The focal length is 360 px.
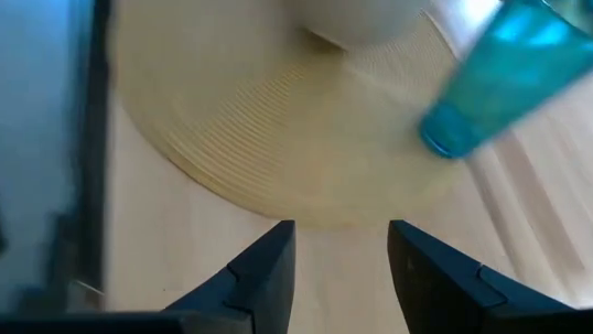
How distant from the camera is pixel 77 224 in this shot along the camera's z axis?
0.233 meters

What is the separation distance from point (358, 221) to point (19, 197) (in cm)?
23.4

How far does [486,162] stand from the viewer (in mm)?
355

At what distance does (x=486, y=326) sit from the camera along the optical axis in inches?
2.17

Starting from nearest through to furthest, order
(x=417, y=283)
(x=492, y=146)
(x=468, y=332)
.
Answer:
(x=468, y=332), (x=417, y=283), (x=492, y=146)

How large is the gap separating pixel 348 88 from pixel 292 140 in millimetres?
90

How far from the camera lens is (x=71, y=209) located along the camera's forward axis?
0.236 meters

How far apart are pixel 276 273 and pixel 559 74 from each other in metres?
0.240

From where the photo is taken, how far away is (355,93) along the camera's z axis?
35.1 centimetres

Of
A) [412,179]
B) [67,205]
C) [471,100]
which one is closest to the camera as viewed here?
[67,205]

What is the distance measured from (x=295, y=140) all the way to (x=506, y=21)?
6.98 inches

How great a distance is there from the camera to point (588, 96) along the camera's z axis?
18.23 inches

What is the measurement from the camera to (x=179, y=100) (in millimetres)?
298

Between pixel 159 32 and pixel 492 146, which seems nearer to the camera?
pixel 159 32

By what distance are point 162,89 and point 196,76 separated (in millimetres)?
32

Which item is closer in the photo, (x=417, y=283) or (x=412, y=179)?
(x=417, y=283)

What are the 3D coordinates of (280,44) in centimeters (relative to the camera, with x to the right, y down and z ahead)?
(-1.5, -12.2, 35.8)

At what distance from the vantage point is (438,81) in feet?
1.283

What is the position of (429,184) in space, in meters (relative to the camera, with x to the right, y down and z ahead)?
(0.121, 0.016, 0.320)

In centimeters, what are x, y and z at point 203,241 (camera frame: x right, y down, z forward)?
(-6.4, 5.2, 24.8)

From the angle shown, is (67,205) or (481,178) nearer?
(67,205)

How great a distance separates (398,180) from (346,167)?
4.9cm

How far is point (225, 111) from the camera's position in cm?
30.3
